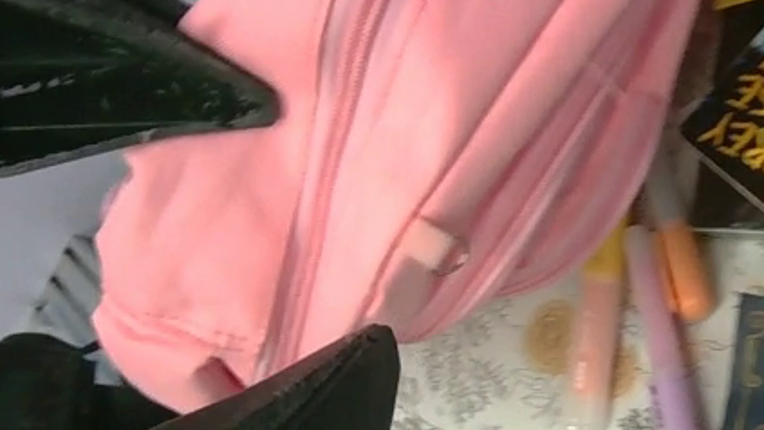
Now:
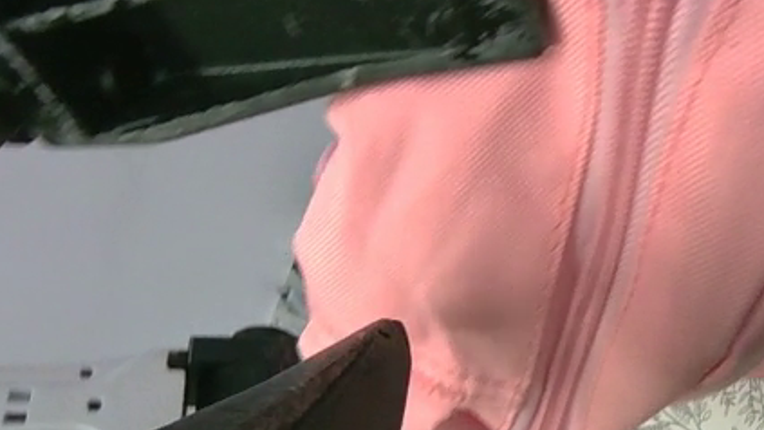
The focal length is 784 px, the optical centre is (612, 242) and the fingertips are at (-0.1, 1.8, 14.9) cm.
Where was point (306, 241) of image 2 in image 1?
[105, 239]
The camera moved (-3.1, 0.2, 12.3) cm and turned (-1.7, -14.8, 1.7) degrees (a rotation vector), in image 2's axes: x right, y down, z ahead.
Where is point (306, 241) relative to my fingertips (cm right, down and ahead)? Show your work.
Match in image 1: (105, 239)
Lens distortion: too large to triangulate
Estimated depth ≈ 15.4 cm
Right of the camera = (x - centre x) × depth / focal length = (306 - 612) × 15.4 / 784 = -6.0 cm
Down from the camera = (y - centre y) × depth / focal length = (241 - 242) × 15.4 / 784 = 0.0 cm
Offset = (right, down, depth) - fingertips = (-6.0, 0.0, 15.4) - (-0.1, 1.8, 14.9) = (-5.9, -1.8, 0.5) cm
Between the fingers? no
